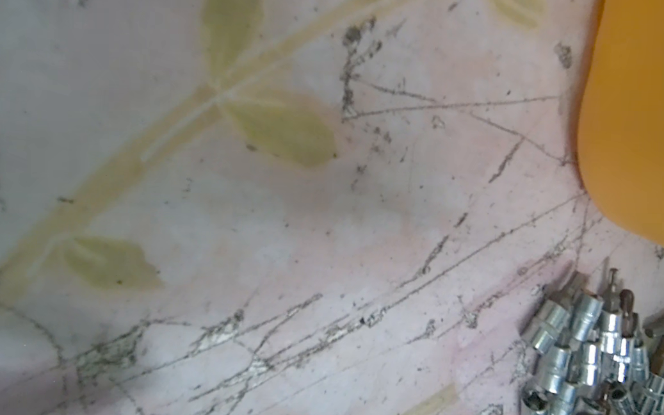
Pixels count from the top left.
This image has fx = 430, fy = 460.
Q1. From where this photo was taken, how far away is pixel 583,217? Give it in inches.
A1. Depth: 6.4 in.

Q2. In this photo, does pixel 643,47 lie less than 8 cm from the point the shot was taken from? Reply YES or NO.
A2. NO

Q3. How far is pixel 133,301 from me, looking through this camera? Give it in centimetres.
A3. About 10.6 cm from the camera.

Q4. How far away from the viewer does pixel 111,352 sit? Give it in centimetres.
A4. About 10.7 cm.

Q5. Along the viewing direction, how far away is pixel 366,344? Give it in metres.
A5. About 0.136 m.

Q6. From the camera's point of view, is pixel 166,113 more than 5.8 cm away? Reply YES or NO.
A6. YES

